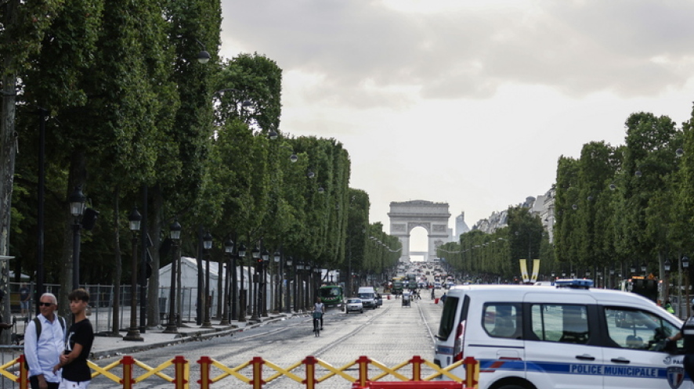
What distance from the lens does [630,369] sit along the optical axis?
15205 mm

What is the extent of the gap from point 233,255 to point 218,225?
255 centimetres

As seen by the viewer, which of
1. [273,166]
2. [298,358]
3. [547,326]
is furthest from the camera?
[273,166]

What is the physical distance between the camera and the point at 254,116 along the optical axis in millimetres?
78492

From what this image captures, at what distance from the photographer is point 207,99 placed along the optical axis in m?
48.9

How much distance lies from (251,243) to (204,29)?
28.9 meters

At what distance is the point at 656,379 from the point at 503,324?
212 centimetres

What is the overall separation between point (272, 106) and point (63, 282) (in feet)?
145

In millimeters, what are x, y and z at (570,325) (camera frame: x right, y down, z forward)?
(2945, 1723, 15367)

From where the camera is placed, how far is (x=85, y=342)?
12091 mm

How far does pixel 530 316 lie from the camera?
1536 centimetres

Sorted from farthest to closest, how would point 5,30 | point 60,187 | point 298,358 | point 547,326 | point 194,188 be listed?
1. point 60,187
2. point 194,188
3. point 298,358
4. point 5,30
5. point 547,326

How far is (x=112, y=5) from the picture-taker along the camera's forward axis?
112 ft

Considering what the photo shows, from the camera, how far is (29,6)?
25811mm

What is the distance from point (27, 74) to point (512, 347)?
1856 centimetres

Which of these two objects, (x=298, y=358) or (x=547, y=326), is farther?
(x=298, y=358)

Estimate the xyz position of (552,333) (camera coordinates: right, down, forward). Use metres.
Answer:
(2.70, 1.83, 15.33)

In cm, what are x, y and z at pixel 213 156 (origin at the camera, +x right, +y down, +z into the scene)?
(-590, -166, 5148)

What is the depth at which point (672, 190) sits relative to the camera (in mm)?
75664

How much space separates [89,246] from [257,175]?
14474mm

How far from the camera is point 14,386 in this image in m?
16.5

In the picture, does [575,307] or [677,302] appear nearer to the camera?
[575,307]
